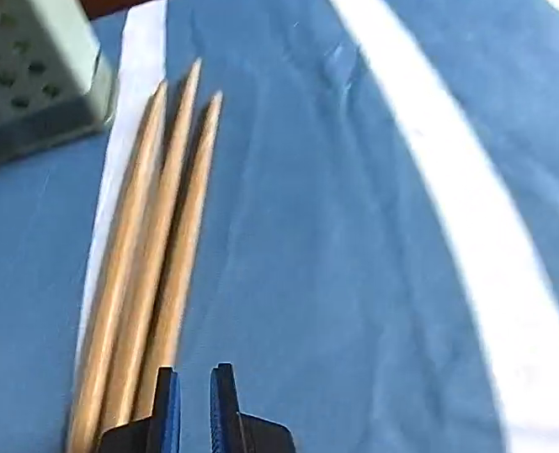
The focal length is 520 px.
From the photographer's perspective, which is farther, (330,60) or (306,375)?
(330,60)

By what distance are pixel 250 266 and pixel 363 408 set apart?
0.206ft

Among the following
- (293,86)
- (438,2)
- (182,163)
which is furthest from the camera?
(438,2)

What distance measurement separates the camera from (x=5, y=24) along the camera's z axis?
19.2 cm

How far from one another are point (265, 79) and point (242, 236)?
0.097 meters

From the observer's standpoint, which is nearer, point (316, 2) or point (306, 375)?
point (306, 375)

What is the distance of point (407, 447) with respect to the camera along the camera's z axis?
12.9 cm

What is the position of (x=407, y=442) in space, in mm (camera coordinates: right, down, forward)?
(36, 57, 129)

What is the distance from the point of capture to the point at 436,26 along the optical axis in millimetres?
253

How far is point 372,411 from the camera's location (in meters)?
0.137

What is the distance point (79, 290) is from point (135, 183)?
5.2cm

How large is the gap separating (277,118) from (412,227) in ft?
0.269

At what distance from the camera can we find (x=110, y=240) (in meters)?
0.196

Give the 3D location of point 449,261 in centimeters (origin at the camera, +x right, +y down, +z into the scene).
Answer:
(5.6, 1.1, 16.4)

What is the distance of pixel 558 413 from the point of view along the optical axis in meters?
0.125

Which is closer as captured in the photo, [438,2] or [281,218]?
[281,218]

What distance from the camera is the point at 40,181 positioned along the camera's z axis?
0.758 feet

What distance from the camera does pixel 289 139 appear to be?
0.214 m

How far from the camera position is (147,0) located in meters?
1.297

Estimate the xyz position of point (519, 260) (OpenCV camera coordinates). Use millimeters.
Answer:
(80, 10, 159)

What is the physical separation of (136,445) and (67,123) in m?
0.193

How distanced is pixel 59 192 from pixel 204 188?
0.073 metres

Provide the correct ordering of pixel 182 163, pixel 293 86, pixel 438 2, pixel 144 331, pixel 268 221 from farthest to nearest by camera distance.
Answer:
pixel 438 2, pixel 293 86, pixel 182 163, pixel 268 221, pixel 144 331
